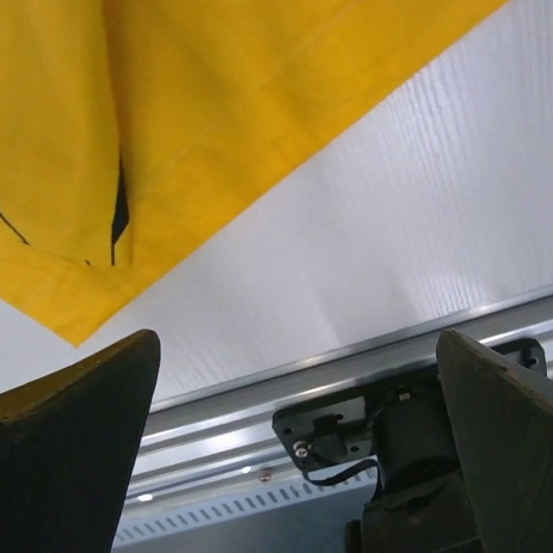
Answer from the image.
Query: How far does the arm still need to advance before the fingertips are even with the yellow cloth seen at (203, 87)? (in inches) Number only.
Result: 5.0
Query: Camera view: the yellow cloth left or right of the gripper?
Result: left
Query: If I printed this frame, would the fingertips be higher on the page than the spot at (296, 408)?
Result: yes
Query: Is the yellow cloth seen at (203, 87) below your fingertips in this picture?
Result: no
